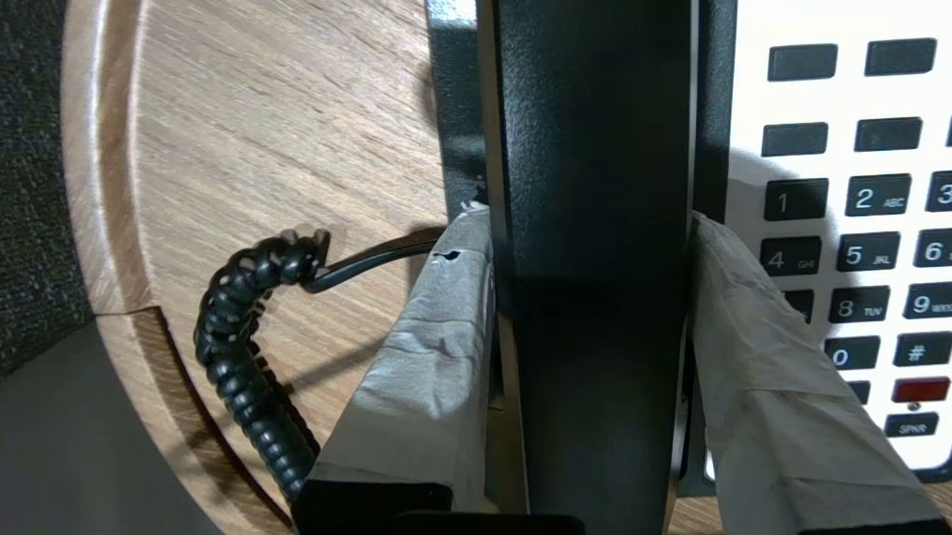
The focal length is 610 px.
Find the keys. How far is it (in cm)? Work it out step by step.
Position in the image: (876, 195)
Endpoints: (847, 196), (908, 193)
Size in the image = sqrt((908 - 847)^2 + (196 - 193)^2) = 61 px
Actual size ≈ 1.5 cm
Depth = focal length * actual size / size in the image = 610 * 1.5 / 61 = 15.0 cm
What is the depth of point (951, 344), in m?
0.167
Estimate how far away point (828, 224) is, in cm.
15.7
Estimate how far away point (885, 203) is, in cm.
15.5
